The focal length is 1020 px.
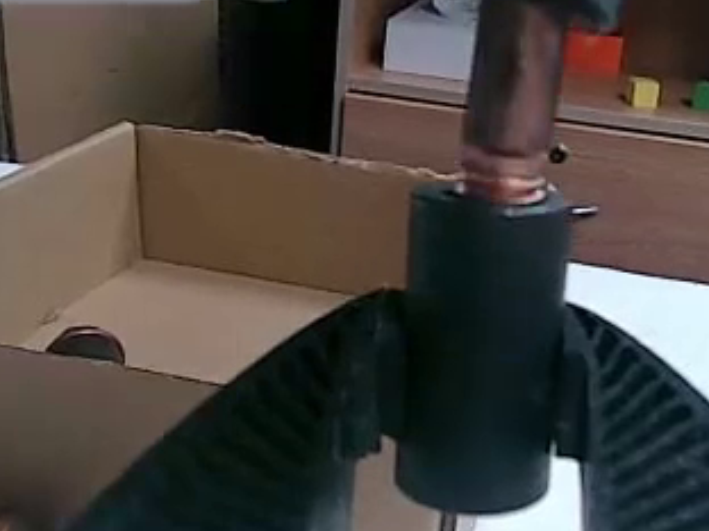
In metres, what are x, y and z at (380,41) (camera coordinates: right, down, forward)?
(0.032, -0.287, 1.305)

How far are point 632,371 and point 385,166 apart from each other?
0.789 ft

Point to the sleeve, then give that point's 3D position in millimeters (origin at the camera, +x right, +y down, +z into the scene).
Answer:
[482, 389], at (15, 14, 119)

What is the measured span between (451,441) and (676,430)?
1.13 inches

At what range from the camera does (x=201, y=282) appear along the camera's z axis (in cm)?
37.1

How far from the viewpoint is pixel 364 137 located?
3.946 feet

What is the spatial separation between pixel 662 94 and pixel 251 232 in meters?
0.96

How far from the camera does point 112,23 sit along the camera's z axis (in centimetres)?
129.5

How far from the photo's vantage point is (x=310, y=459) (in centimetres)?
10.3

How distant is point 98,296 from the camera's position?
0.36 m

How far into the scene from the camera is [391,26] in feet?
4.02

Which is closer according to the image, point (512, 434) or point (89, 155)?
point (512, 434)

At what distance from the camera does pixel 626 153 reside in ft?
3.67

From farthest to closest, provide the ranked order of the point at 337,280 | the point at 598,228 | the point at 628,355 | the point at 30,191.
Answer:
the point at 598,228 > the point at 337,280 > the point at 30,191 > the point at 628,355

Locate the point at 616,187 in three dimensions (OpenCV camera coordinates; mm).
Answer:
(297, -88, 1137)

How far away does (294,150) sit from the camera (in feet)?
1.17

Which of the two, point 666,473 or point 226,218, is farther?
point 226,218

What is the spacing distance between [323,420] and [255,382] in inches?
0.43
